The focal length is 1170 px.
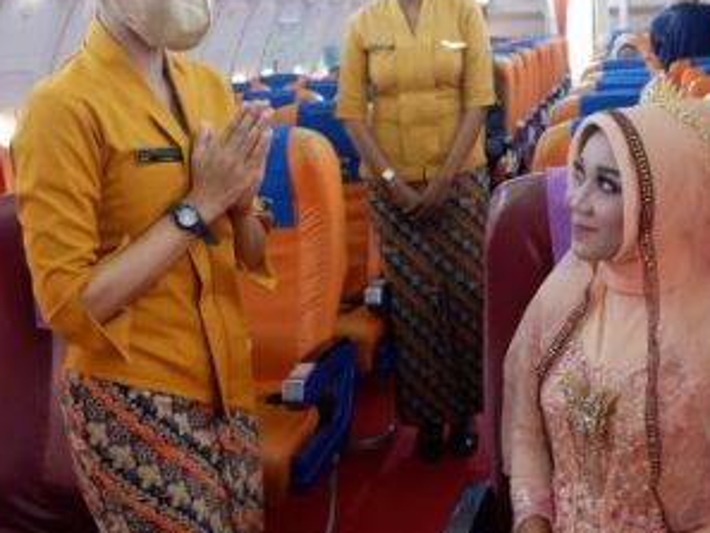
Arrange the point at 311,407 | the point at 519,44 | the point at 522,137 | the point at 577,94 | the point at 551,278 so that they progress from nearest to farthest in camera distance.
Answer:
the point at 551,278 → the point at 311,407 → the point at 577,94 → the point at 522,137 → the point at 519,44

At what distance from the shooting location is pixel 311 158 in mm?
3587

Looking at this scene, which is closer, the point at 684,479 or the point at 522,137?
the point at 684,479

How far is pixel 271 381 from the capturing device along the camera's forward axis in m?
3.70

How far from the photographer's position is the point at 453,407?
456cm

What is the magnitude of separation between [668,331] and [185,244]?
0.87m

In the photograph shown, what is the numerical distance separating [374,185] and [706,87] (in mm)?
2058

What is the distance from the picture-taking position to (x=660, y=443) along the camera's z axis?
6.78ft

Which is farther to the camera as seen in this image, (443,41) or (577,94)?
(577,94)

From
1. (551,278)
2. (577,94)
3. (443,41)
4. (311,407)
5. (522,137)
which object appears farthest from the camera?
(522,137)

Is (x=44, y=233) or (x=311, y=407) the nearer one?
(x=44, y=233)

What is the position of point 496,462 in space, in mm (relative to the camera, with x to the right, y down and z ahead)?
(305, 421, 2509)

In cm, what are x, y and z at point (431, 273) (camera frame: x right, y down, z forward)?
(29, 3, 434)

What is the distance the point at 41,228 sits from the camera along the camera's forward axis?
195cm

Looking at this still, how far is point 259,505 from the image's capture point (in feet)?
7.65

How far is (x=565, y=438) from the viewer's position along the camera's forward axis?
7.24 feet

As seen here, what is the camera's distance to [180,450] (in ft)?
6.95

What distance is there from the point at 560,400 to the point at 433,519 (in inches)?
82.6

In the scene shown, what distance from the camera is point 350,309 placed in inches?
186

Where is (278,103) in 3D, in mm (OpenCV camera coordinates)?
(-475, -1020, 7335)

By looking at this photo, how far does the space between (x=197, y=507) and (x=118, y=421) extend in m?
0.21

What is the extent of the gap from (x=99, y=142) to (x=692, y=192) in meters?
1.03

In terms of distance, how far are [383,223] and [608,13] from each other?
940 inches
